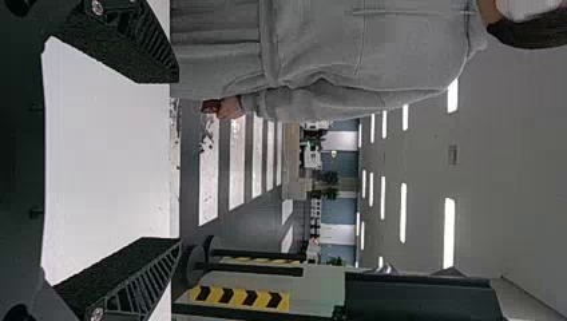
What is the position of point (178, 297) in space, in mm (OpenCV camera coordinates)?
(-803, 1016, 2116)

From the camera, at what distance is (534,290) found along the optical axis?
2265 mm

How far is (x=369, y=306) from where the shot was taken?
1418 mm

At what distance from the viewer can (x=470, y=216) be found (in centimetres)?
329.5

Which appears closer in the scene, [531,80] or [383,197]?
[531,80]

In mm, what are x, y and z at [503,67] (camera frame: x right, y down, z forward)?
(2073, -884, 2770)

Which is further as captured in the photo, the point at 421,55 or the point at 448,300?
the point at 448,300

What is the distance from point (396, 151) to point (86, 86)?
7.110 metres

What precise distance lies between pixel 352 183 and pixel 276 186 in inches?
278.63

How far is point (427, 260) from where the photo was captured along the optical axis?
181.57 inches

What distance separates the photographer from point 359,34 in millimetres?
607

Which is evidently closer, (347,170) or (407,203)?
(407,203)

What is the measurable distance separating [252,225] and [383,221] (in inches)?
205.38

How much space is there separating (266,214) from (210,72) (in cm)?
453.8

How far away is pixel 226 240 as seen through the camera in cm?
310.8

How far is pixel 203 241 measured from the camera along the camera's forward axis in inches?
99.97

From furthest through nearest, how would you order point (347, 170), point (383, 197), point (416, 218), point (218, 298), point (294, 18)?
point (347, 170)
point (383, 197)
point (416, 218)
point (218, 298)
point (294, 18)

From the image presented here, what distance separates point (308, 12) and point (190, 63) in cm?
30.9

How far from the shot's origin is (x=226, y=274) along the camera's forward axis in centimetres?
249.8

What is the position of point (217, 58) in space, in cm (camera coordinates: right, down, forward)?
(-16.9, -24.2, 69.3)

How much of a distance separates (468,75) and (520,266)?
216.5 centimetres

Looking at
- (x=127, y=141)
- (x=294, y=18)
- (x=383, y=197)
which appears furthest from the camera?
(x=383, y=197)

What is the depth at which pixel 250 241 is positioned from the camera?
406.0cm
